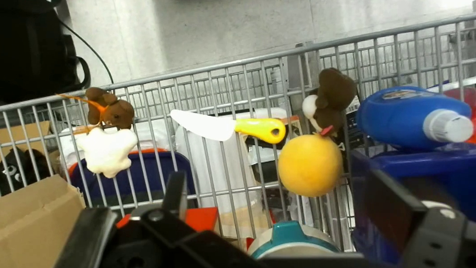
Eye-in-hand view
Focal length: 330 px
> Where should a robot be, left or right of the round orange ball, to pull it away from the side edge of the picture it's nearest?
Left.
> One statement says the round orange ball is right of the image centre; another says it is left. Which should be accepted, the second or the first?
The first.
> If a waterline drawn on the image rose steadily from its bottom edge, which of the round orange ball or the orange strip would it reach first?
The round orange ball.
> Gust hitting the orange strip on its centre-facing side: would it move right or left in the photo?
Left.
